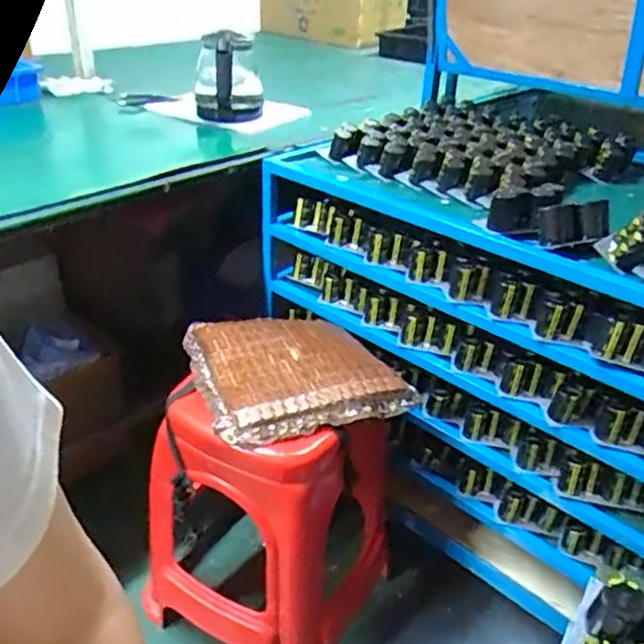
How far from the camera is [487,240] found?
915mm

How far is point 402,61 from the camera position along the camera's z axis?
6.830 ft

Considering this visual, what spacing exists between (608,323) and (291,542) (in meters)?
0.546

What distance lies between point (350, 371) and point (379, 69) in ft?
4.763

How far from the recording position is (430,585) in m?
1.369

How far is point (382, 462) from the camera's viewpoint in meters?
1.239

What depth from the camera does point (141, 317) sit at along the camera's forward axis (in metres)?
2.510

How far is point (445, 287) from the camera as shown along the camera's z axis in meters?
1.016

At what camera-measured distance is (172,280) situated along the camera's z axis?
2471 mm

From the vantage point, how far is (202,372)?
3.333 feet

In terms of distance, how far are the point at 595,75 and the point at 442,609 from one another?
1114 mm

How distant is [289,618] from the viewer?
101.1cm

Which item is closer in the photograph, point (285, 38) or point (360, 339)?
point (360, 339)

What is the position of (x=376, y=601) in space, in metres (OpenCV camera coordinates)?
(0.118, 0.606, 1.390)

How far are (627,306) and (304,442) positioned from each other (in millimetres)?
483

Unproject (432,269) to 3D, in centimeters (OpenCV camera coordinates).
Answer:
(17.7, -8.4, 103.3)

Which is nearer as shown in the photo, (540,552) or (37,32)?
(540,552)

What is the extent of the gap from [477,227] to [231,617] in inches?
28.18

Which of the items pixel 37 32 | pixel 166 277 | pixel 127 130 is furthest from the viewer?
pixel 166 277

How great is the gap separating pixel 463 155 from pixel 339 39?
168.9 cm

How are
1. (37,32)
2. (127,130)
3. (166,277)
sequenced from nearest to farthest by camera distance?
(127,130) → (37,32) → (166,277)

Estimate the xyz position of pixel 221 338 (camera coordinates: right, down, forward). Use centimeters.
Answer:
(-16.7, 2.8, 107.3)

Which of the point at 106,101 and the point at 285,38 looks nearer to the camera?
the point at 106,101
